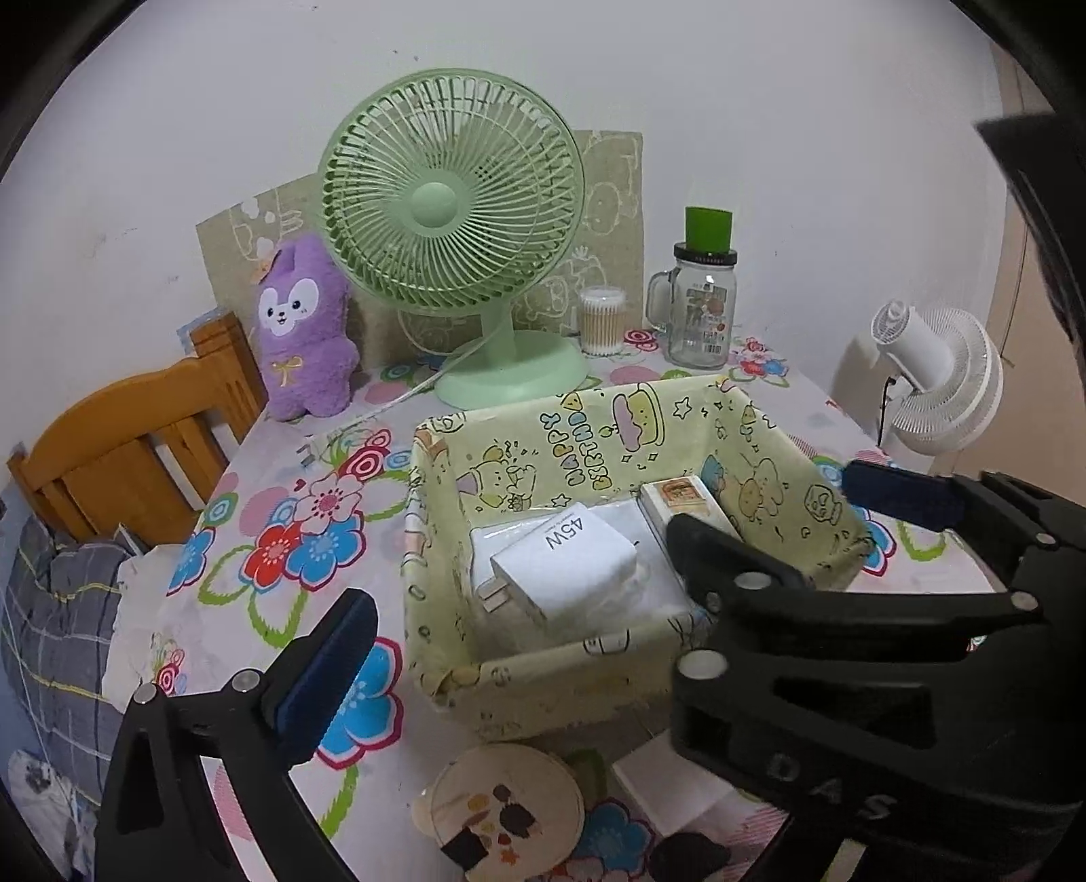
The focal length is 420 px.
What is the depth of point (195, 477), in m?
0.54
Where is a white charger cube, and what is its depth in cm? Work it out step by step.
Pixel: (575, 558)
Edge pixels: (541, 525), (595, 608)
Span in the image = sqrt((595 - 541)^2 + (608 - 525)^2) = 99 px
Actual span ≈ 4.9 cm
Depth = focal length * actual span / span in the image = 420 * 4.9 / 99 = 20.8 cm
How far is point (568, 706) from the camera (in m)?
0.15
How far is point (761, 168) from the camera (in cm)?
41.8
